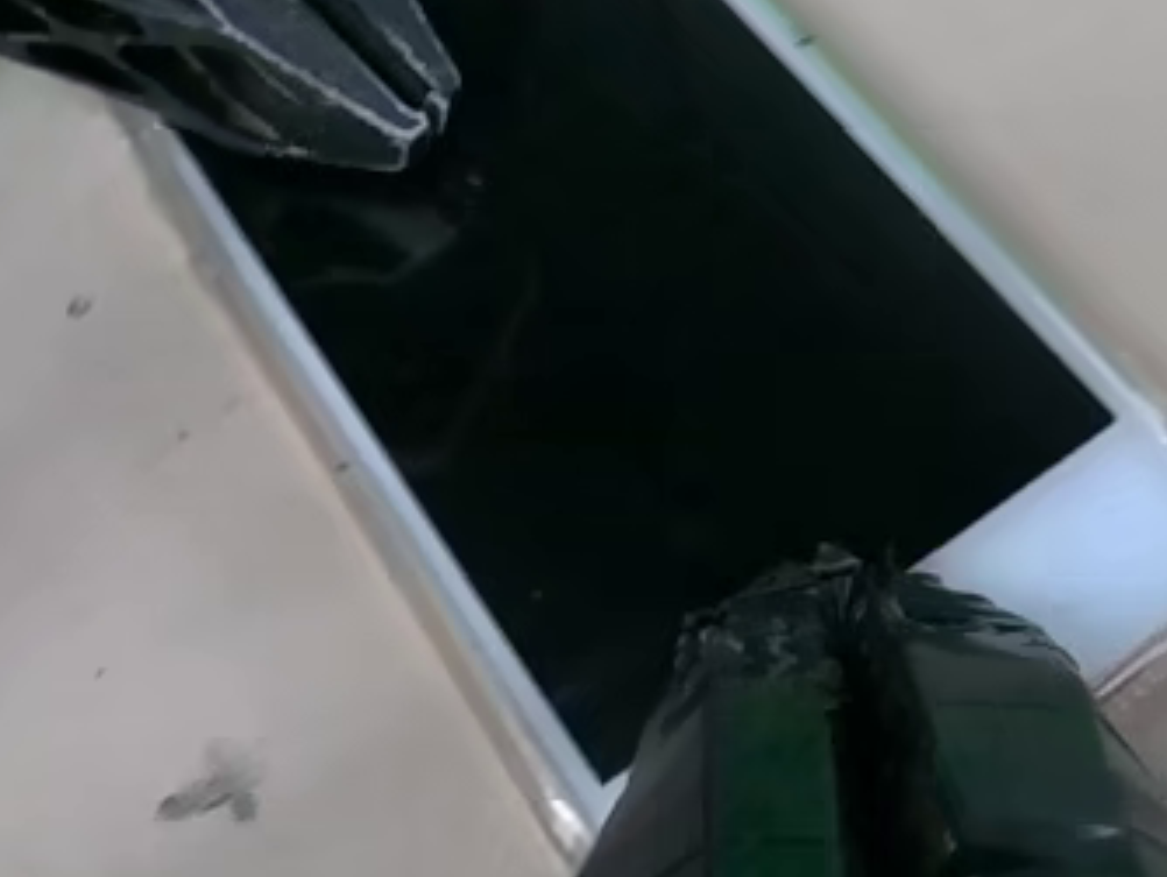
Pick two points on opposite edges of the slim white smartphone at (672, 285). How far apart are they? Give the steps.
Actual size ≈ 5.0 cm
Edge pixels: (347, 488), (902, 143)
Size in the image = √((902 − 347)² + (488 − 143)²) = 653 px
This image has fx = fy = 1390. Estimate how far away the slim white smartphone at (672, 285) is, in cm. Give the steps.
Depth = focal length × actual size / size in the image = 1390 × 5.0 / 653 = 10.6 cm
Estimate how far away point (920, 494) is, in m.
0.097
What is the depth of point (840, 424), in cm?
10.0
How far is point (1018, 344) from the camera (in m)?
0.100
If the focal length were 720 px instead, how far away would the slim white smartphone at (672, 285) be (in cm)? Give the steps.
Depth = focal length × actual size / size in the image = 720 × 5.0 / 653 = 5.5 cm
